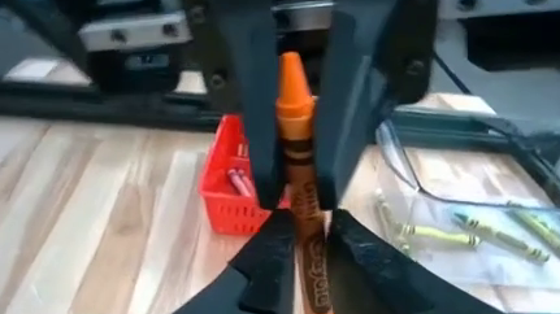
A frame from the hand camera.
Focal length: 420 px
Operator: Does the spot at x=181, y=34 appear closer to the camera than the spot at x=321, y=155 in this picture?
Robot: No
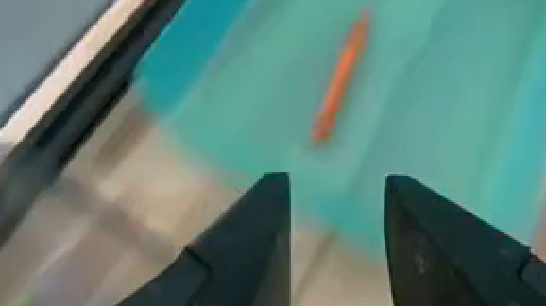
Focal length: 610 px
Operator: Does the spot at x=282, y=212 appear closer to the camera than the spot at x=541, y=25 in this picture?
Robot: Yes
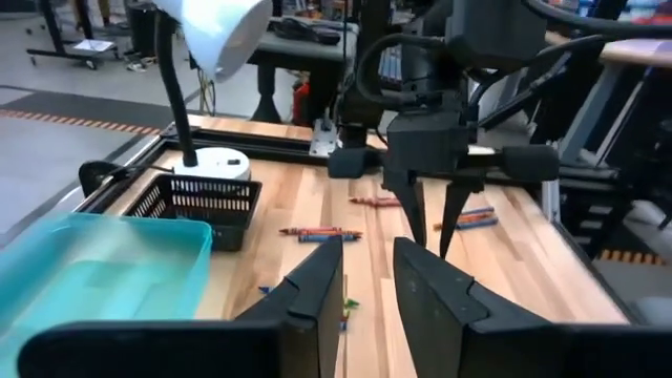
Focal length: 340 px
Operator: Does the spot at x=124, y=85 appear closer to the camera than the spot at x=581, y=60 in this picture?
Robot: No
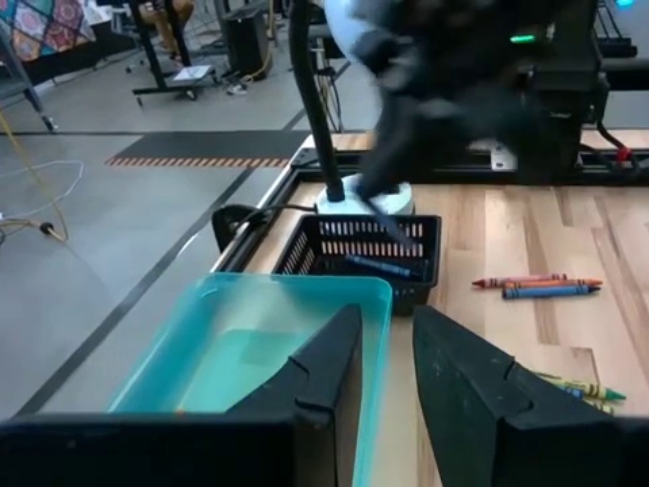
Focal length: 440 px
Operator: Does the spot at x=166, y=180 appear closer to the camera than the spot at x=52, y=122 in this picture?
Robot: Yes
